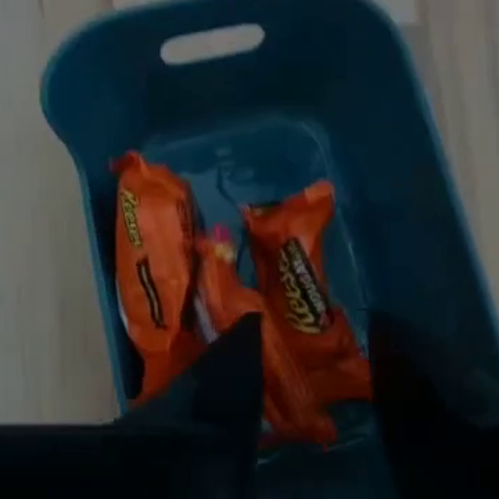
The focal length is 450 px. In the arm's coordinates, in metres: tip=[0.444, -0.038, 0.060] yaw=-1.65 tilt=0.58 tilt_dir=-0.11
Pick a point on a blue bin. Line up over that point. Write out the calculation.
Blue bin: pixel (295, 111)
Going straight down, the gripper lands at: (291, 336)
Offset right in the image ≈ 0.003 m
Offset up in the image ≈ 0.089 m
Image right, in the arm's axes = (cos(yaw), sin(yaw)) = (cos(-1.65), sin(-1.65)) = (-0.079, -0.997)
Image up, in the arm's axes = (-sin(yaw), cos(yaw)) = (0.997, -0.079)
Move = offset right × image right + offset up × image up = 0.003 × (-0.079, -0.997) + 0.089 × (0.997, -0.079) = (0.088, -0.010) m
Goal = tip + move = (0.444, -0.038) + (0.088, -0.010) = (0.532, -0.048) m
Length of the move = √(0.088² + (-0.010)²) = 0.089 m
Lined up to begin with (within 0.02 m)? 0.089 ≥ 0.02, so no
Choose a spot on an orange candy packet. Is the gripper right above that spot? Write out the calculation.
Orange candy packet: pixel (154, 201)
Going straight down, the gripper lands at: (291, 336)
Offset right in the image ≈ -0.042 m
Offset up in the image ≈ 0.038 m
Image right, in the arm's axes = (cos(yaw), sin(yaw)) = (cos(-1.65), sin(-1.65)) = (-0.079, -0.997)
Image up, in the arm's axes = (-sin(yaw), cos(yaw)) = (0.997, -0.079)
Move = offset right × image right + offset up × image up = -0.042 × (-0.079, -0.997) + 0.038 × (0.997, -0.079) = (0.041, 0.039) m
Goal = tip + move = (0.444, -0.038) + (0.041, 0.039) = (0.485, 0.001) m
Length of the move = √(0.041² + 0.039²) = 0.057 m
Lined up (within 0.02 m)? 0.057 ≥ 0.02, so no
